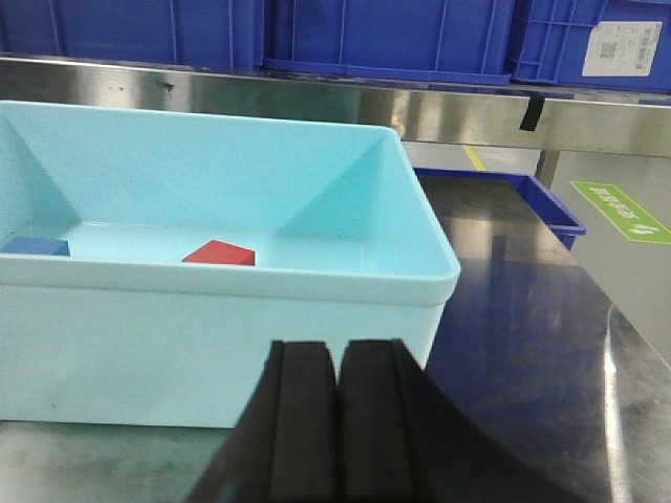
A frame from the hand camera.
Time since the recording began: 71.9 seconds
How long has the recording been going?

71.9 seconds

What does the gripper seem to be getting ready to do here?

pick a block from a bin

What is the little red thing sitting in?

a light blue tub

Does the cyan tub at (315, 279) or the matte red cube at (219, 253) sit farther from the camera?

I think the matte red cube.

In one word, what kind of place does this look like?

warehouse

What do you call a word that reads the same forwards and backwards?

a palindrome

